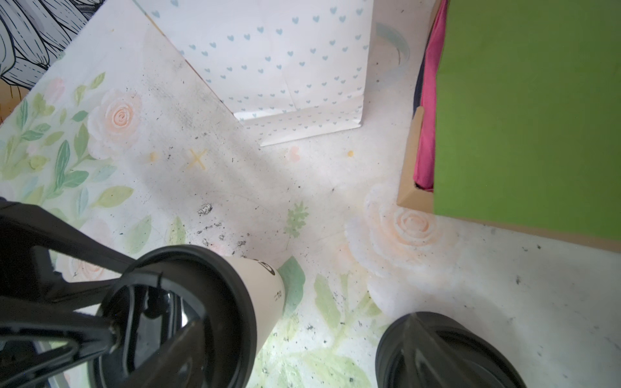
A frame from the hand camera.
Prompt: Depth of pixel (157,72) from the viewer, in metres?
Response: ~0.294 metres.

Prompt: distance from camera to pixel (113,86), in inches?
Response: ~12.1 inches.

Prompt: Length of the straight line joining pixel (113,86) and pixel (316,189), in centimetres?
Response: ~32.7 centimetres.

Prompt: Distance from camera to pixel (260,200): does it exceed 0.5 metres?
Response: No.

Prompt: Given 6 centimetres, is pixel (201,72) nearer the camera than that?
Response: No.

